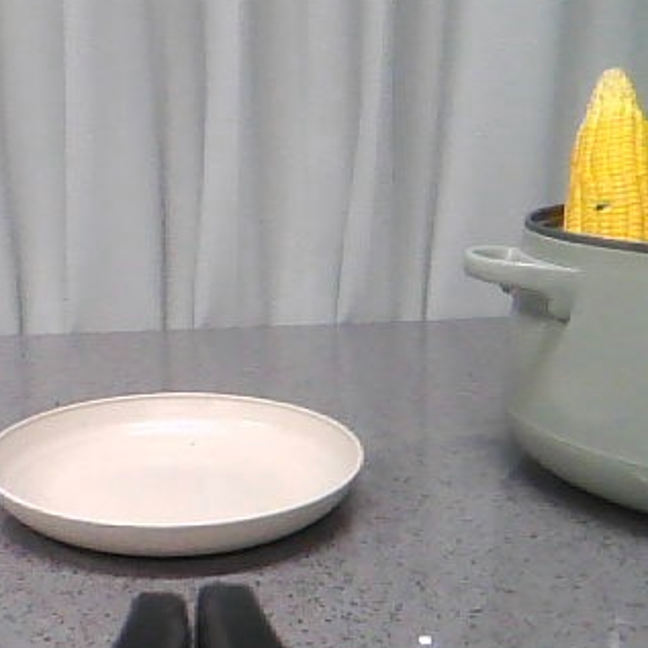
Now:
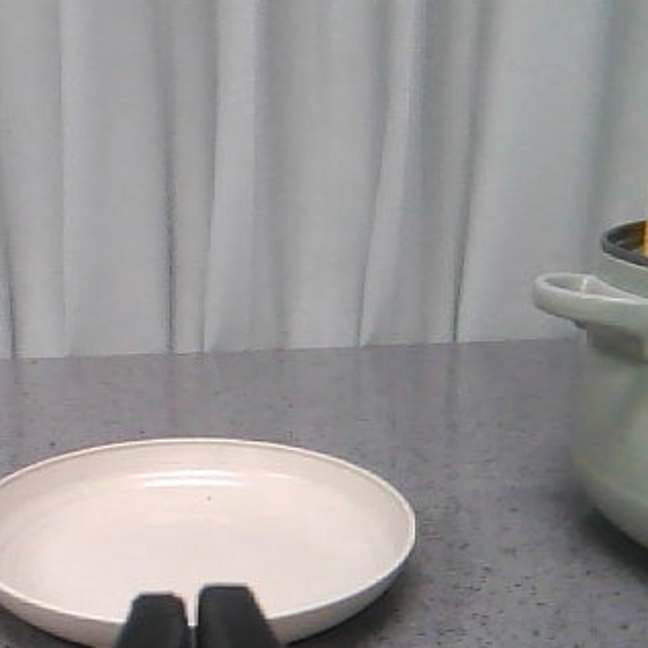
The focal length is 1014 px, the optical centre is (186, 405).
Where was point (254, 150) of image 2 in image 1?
[239, 144]
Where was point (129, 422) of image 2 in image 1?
[125, 386]
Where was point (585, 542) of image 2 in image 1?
[512, 476]
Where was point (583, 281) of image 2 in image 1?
[508, 252]
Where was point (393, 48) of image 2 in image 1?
[364, 51]
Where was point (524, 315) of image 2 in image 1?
[487, 295]
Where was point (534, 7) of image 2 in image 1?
[492, 14]
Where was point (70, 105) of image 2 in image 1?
[72, 104]
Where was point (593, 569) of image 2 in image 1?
[515, 495]
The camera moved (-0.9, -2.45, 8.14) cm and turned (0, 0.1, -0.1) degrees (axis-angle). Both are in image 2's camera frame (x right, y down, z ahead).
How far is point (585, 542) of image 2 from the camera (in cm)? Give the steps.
Same point in image 1: (512, 476)
Lens distortion: small
Without the rotation = (512, 476) rotated by (0, -0.1, 0.1) degrees = (510, 477)
Parallax in x = 510 - 585 = -75 px
Pixels from centre = 510 - 186 = 324 px
Depth = (focal length · move right - pixels from centre · move ahead) / parallax = (1014 · (-0.9) - 324 · 8.14) / (-75) = (-912.6 - 2637.36) / (-75) = -3549.96 / (-75) = 47.3 cm
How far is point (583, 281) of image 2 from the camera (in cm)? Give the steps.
Same point in image 1: (508, 252)
Lens distortion: small
Without the rotation = (508, 252) rotated by (0, -0.1, 0.1) degrees = (506, 253)
Parallax in x = 506 - 583 = -77 px
Pixels from centre = 506 - 186 = 320 px
Depth = (focal length · move right - pixels from centre · move ahead) / parallax = (1014 · (-0.9) - 320 · 8.14) / (-77) = (-912.6 - 2604.8) / (-77) = -3517.4 / (-77) = 45.7 cm
